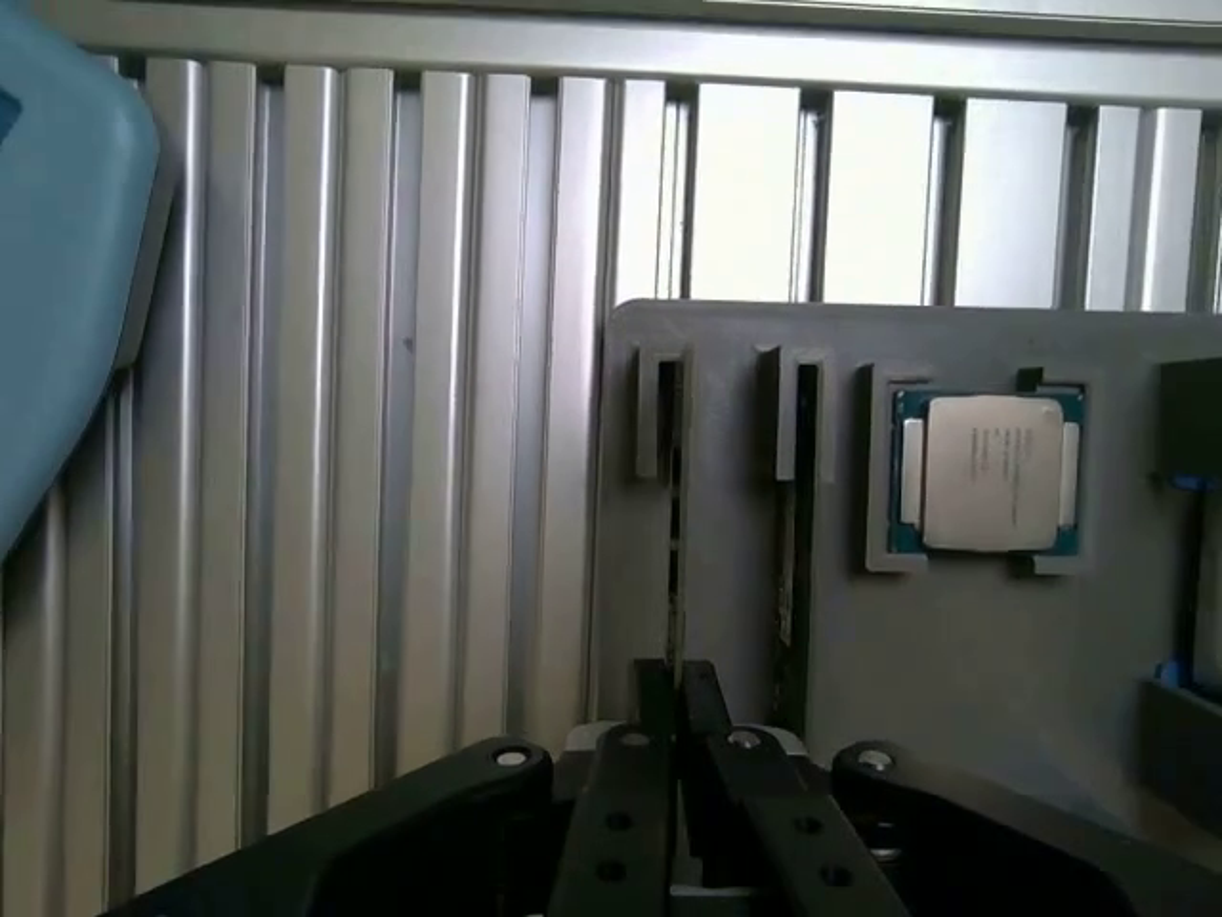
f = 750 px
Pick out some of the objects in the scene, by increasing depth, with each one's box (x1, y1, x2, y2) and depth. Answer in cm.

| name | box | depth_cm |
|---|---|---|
| black plastic part | [832, 743, 1222, 917] | 9.0 |
| blue plastic object | [0, 2, 166, 560] | 18.3 |
| silver CPU processor | [899, 395, 1081, 552] | 20.3 |
| black plastic part | [1155, 359, 1222, 480] | 20.5 |
| black plastic part | [1138, 680, 1222, 833] | 20.6 |
| blue plastic object | [1169, 474, 1220, 493] | 21.0 |
| blue plastic object | [1155, 659, 1184, 688] | 21.8 |
| gray plastic tray | [594, 302, 1222, 833] | 22.0 |

